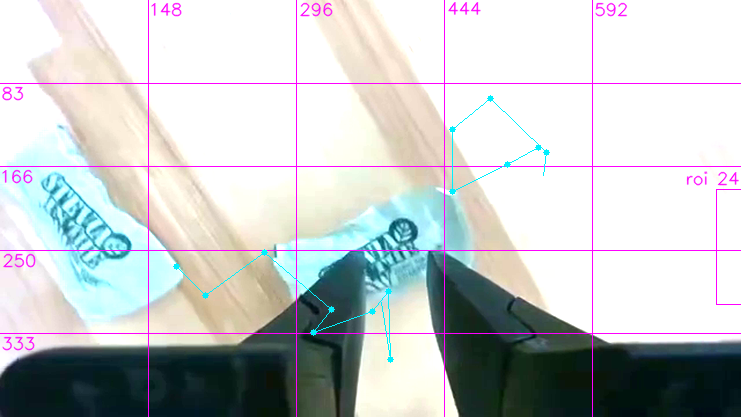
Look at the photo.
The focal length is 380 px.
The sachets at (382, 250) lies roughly 9 mm from the fingertips.
